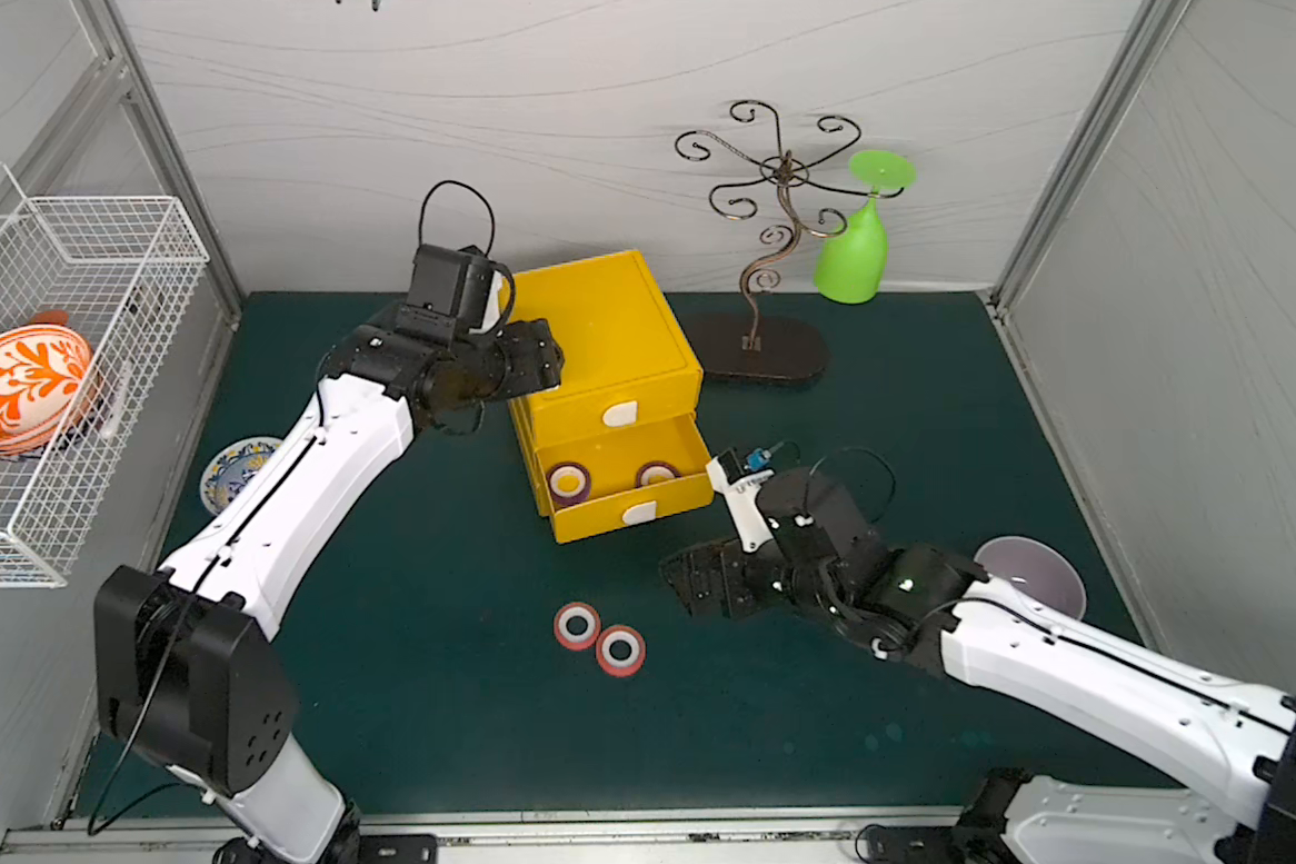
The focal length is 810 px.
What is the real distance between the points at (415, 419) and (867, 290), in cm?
64.5
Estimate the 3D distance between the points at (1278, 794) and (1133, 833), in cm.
15.8
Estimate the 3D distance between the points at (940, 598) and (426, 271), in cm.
44.7
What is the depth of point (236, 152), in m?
1.069
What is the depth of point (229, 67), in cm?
97.9
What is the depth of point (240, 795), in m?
0.465
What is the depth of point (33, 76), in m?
0.842
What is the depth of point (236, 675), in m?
0.425
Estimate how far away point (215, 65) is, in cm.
97.6
